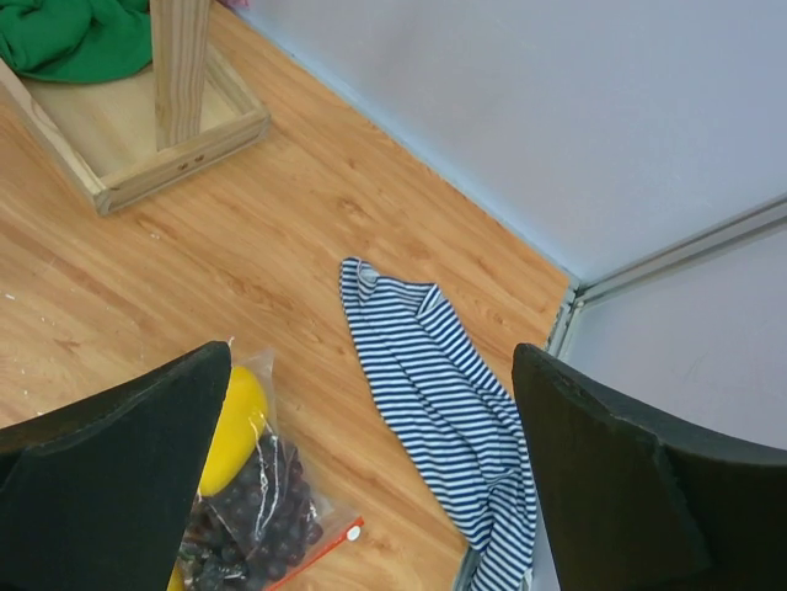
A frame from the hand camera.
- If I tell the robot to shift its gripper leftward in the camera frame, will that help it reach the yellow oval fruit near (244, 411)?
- Yes.
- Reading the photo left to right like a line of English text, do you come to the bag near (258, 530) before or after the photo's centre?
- Before.
